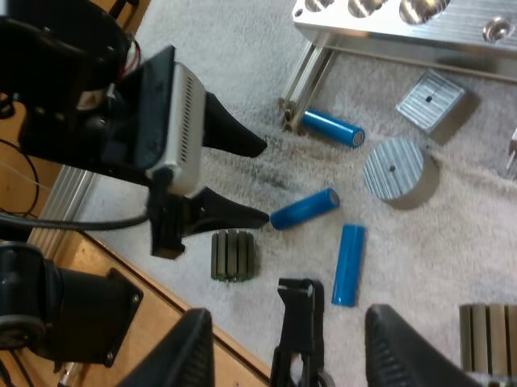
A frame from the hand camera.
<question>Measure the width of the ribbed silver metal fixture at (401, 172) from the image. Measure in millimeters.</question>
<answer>56</answer>
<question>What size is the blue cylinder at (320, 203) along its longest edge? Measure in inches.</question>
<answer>3</answer>
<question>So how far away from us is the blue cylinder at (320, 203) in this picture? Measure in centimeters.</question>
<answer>42</answer>
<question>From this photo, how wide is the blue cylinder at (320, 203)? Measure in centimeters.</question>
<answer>2</answer>
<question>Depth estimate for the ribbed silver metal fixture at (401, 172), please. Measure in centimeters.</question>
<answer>37</answer>
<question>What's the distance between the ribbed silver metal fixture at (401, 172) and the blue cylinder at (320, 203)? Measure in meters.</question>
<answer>0.08</answer>
